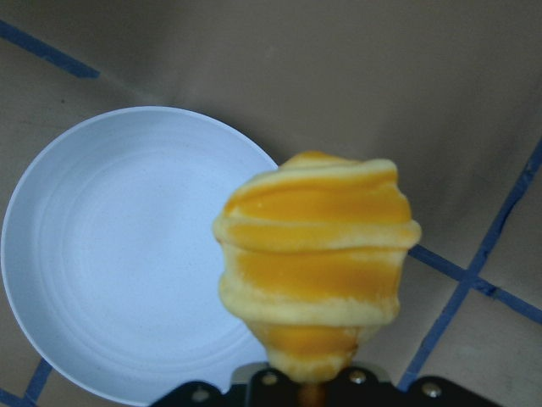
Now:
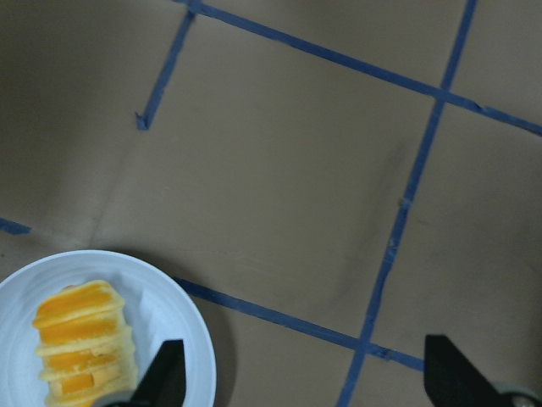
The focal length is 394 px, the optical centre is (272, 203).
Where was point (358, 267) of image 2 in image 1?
[485, 189]
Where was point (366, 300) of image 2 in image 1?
[485, 228]
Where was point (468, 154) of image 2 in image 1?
out of view
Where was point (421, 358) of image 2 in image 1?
[529, 302]
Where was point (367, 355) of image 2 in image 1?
[471, 289]
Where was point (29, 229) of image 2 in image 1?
[97, 73]
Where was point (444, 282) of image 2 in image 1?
out of view
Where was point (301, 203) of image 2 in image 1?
[435, 98]
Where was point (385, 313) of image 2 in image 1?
[503, 246]
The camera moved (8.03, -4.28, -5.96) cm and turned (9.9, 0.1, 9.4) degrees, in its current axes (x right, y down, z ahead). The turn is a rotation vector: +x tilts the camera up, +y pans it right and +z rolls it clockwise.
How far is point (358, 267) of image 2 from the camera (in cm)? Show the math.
In image 1: (485, 189)
Lens distortion: small
Corrected for the turn = (485, 189) rotated by (-9.9, -0.1, -9.4) degrees = (485, 222)
Parallax in x = 485 - 358 = 127 px
Pixels from centre = 485 - 272 = 213 px
Depth = (focal length * move right - pixels from centre * move ahead) / parallax = (394 * 8.03 - 213 * (-5.96)) / 127 = (3163.82 - (-1269.48)) / 127 = 4433.3 / 127 = 34.9 cm
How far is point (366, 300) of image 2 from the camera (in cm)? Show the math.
In image 1: (485, 228)
Lens distortion: small
Corrected for the turn = (485, 228) rotated by (-9.9, -0.1, -9.4) degrees = (495, 261)
Parallax in x = 495 - 366 = 129 px
Pixels from centre = 495 - 272 = 223 px
Depth = (focal length * move right - pixels from centre * move ahead) / parallax = (394 * 8.03 - 223 * (-5.96)) / 129 = (3163.82 - (-1329.08)) / 129 = 4492.9 / 129 = 34.8 cm
